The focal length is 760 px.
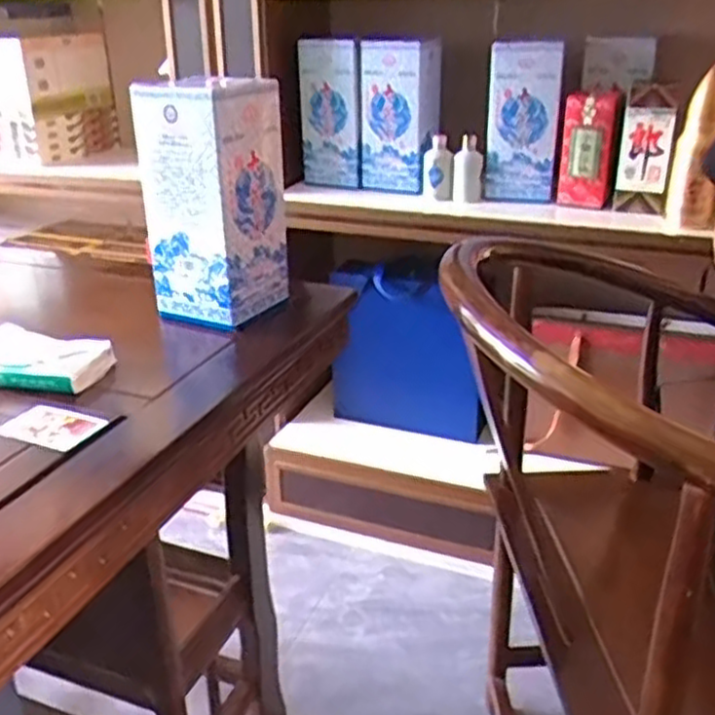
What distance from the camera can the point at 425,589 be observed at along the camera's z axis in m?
1.57

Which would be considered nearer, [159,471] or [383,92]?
[159,471]

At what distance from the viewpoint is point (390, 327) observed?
162.0 cm

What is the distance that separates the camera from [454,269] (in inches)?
29.32

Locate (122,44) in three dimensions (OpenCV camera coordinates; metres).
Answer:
(-0.592, -0.788, 1.910)

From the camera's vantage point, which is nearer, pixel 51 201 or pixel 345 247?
pixel 345 247

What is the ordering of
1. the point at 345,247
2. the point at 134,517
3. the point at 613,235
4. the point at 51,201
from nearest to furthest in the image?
1. the point at 134,517
2. the point at 613,235
3. the point at 345,247
4. the point at 51,201

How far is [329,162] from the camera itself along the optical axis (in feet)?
5.24

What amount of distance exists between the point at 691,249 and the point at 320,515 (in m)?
0.95

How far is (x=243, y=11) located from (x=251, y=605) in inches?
42.19

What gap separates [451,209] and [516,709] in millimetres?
921

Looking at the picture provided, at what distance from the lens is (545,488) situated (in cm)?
112.3

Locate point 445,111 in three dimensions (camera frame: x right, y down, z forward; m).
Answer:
(0.179, -0.500, 1.543)

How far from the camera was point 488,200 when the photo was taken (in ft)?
4.95

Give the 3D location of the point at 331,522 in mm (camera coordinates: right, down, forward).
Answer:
(-59, 375, 1727)

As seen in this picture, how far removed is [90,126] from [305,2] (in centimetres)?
76.5

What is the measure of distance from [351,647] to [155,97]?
1036mm

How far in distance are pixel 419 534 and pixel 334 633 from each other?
28.3cm

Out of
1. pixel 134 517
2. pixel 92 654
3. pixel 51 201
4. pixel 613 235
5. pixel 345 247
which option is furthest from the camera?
pixel 51 201

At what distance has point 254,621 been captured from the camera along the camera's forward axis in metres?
1.14

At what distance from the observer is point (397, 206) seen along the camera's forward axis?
1.57 meters

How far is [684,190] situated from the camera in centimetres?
130.8

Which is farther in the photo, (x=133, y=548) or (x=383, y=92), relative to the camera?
(x=383, y=92)
